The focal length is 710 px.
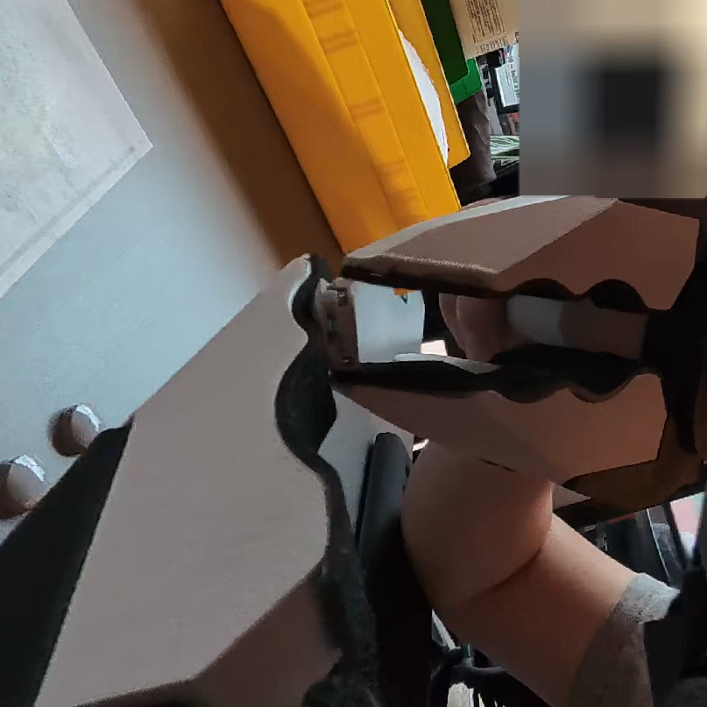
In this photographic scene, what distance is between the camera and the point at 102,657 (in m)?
0.07

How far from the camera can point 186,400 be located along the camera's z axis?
10.3 cm

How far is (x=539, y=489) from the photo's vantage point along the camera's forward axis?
1.253ft

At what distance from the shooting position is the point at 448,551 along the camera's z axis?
1.379 feet

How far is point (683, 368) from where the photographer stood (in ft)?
0.59

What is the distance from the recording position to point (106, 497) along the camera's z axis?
0.298ft

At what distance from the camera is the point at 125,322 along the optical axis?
301mm

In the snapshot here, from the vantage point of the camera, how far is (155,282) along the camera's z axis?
1.072 feet
